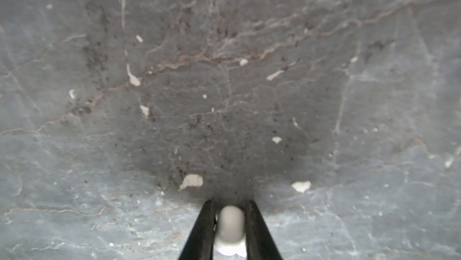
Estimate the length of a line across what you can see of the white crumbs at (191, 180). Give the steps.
Actual size: about 1.1 cm
Edge pixels: (181, 182), (203, 179)
Apparent size = sqrt((203 - 181)^2 + (182 - 179)^2) = 22 px
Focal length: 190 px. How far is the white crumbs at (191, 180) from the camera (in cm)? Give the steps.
Distance = focal length * actual size / apparent size = 190 * 1.1 / 22 = 9.5 cm
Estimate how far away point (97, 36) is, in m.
0.067
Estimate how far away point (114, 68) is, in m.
0.071
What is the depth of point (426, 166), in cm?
7.8
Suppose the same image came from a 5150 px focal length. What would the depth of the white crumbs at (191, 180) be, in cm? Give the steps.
Distance = focal length * actual size / apparent size = 5150 * 1.1 / 22 = 257.5 cm
